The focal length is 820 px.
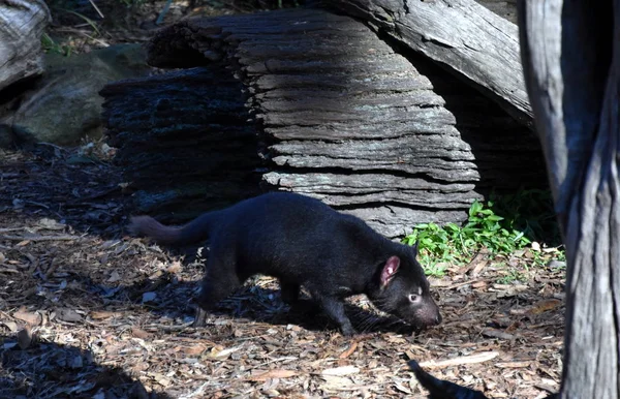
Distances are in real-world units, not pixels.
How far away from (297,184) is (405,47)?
1120mm

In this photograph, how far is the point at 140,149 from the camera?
20.1ft

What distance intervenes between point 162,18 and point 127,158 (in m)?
4.51

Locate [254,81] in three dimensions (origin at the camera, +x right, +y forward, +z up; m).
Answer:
(-0.35, 5.12, 0.74)

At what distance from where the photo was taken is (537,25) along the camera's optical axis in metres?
2.06

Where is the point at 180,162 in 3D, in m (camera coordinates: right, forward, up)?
(-0.97, 6.11, 0.27)

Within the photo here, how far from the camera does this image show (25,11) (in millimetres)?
7629

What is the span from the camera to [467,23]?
5047 millimetres

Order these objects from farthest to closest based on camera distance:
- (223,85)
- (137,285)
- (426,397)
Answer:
(223,85)
(137,285)
(426,397)

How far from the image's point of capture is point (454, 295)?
489cm

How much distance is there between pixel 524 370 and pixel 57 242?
3464 millimetres

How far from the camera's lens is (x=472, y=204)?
5.55 metres

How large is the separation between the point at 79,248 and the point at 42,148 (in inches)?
96.5

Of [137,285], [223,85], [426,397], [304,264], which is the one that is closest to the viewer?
[426,397]

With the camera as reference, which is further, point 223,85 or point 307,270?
point 223,85

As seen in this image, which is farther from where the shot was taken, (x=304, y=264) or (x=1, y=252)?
(x=1, y=252)

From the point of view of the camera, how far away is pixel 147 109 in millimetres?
6109

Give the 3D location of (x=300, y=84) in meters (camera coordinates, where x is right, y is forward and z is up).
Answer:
(-0.06, 5.16, 0.73)

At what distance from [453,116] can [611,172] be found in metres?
3.33

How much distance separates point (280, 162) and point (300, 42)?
0.80 metres

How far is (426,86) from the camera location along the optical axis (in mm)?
5258

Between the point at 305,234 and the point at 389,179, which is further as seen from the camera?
the point at 389,179

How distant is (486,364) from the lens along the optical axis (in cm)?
390
